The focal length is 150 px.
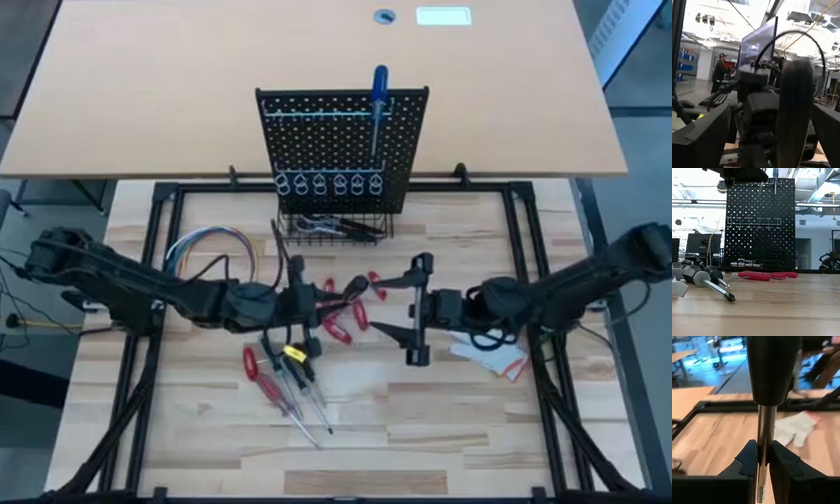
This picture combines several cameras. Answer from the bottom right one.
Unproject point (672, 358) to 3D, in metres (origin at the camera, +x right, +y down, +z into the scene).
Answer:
(-1.700, -1.245, 2.968)

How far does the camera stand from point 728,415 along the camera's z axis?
0.60 metres

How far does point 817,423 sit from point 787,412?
0.11 m

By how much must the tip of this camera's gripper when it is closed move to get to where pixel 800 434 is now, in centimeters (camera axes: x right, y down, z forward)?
(12.5, 2.3, 33.7)

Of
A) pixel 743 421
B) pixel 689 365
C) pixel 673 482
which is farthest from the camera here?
pixel 689 365

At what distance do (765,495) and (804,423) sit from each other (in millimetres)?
258

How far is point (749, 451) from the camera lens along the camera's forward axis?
0.08 m

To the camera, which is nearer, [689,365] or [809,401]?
[809,401]

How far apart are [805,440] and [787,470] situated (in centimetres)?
39.5

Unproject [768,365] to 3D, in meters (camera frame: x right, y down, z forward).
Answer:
(0.005, -0.024, 0.066)

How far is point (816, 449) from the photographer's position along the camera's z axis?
402 millimetres

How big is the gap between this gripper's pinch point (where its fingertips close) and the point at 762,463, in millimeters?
14

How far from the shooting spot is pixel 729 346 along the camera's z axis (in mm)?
4256

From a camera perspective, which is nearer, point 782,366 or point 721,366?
point 782,366

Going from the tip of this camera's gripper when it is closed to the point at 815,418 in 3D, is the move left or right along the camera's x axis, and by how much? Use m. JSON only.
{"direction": "right", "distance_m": 0.187}

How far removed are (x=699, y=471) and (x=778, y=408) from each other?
0.34 metres

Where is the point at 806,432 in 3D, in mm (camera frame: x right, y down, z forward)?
(148, 37, 452)

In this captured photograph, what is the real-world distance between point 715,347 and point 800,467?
4.39m

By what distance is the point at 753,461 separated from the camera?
0.237ft

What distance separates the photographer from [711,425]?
56.3 centimetres

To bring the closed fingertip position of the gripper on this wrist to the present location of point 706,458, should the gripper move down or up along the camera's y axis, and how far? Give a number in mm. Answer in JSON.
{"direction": "down", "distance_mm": 91}

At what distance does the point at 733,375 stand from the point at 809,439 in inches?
145.43

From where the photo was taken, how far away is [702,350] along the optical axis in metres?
4.12

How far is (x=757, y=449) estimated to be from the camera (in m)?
0.09

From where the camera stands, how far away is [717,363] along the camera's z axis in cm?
430.6

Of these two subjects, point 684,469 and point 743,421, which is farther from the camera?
point 743,421

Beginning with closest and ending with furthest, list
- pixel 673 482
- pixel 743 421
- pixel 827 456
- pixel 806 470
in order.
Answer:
pixel 673 482 < pixel 806 470 < pixel 827 456 < pixel 743 421
